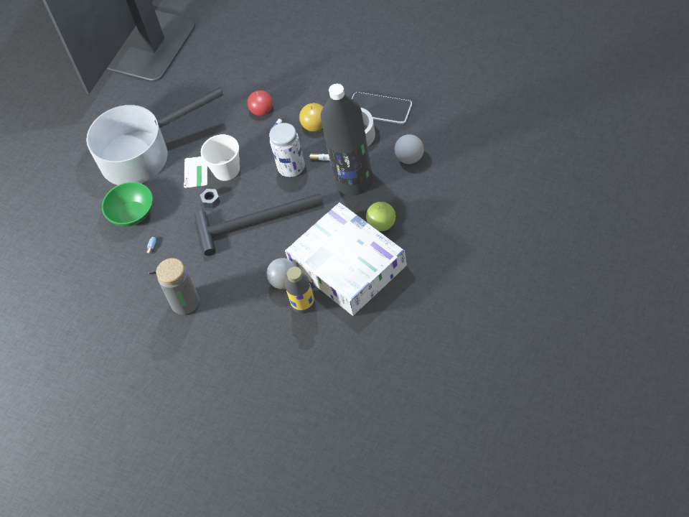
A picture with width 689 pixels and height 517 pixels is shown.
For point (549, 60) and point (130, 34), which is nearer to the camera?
point (549, 60)

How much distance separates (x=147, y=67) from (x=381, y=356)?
1.028 metres

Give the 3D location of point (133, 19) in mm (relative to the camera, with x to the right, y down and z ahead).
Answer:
(-519, -586, 2817)

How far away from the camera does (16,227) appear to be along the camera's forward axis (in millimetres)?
2664

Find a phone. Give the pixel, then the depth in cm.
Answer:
[384,107], 271.3 cm

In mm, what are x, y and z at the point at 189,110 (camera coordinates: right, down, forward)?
(-360, -342, 2660)

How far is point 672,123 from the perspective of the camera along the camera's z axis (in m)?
2.592

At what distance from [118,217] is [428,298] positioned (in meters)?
0.750

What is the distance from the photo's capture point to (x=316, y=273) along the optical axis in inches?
95.26

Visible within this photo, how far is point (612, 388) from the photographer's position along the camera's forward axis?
2.257 m

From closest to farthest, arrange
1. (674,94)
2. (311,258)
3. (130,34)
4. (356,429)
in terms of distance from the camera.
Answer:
(356,429), (311,258), (674,94), (130,34)

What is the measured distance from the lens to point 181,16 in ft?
9.717

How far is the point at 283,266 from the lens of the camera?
243.2cm

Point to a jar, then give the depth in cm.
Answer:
(177, 286), 237.7 cm

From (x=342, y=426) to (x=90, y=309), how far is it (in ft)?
2.095

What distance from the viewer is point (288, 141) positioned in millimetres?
2540

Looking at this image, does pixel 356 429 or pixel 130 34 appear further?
pixel 130 34

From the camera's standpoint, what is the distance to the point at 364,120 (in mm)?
2687

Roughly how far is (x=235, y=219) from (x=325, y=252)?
0.247 meters
